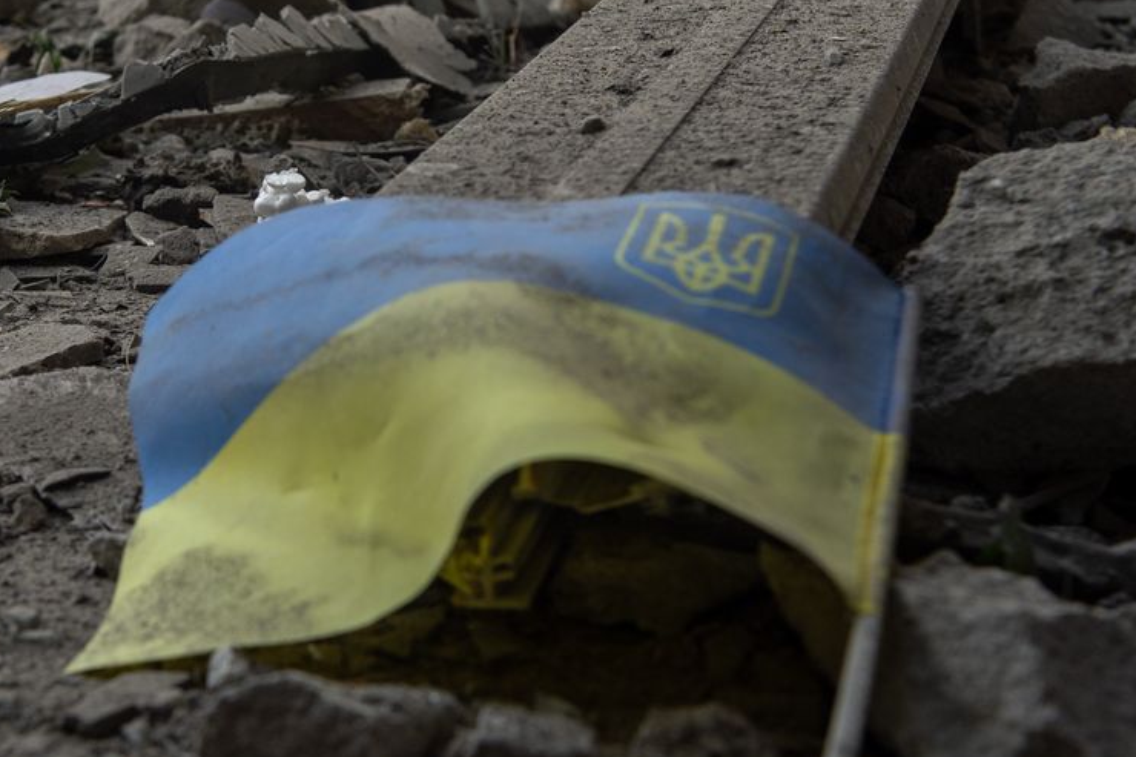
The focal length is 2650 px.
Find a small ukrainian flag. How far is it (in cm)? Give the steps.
Position in the image: (479, 389)
Opposite edges: (143, 459), (909, 324)
Apparent size = √((909 - 143)² + (459 - 324)²) = 778 px
Actual size ≈ 17.7 cm
Distance from the camera = focal length · actual size / apparent size = 2650 · 17.7 / 778 = 60.3 cm
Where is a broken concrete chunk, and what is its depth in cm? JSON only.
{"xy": [1056, 750], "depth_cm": 52.7}
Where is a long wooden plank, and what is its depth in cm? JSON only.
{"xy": [777, 3], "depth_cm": 83.5}
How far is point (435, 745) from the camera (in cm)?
56.9
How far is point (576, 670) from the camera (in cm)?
59.9
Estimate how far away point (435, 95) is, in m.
1.013
